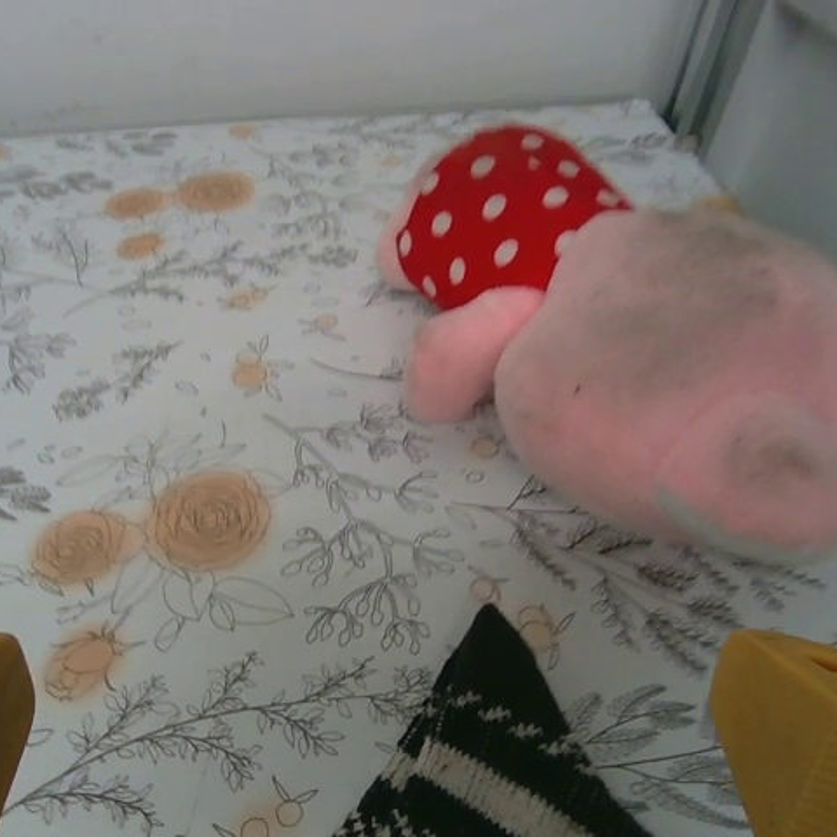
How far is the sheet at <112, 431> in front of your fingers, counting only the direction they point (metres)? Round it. About 0.15 m.
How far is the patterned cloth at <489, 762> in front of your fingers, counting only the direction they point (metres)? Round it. About 0.04 m.
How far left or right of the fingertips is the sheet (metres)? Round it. Estimate: 0.09 m left.
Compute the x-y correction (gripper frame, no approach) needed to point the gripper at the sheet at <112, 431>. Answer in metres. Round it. To line the gripper up with the sheet at <112, 431> in its own frame, it should move 0.09 m left and 0.04 m down.
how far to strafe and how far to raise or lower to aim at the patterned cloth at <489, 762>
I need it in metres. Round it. Move the gripper 0.03 m right and 0.07 m down.
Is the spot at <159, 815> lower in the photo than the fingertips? Yes.
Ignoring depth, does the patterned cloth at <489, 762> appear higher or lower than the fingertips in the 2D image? In the 2D image, the patterned cloth at <489, 762> appears lower than the fingertips.
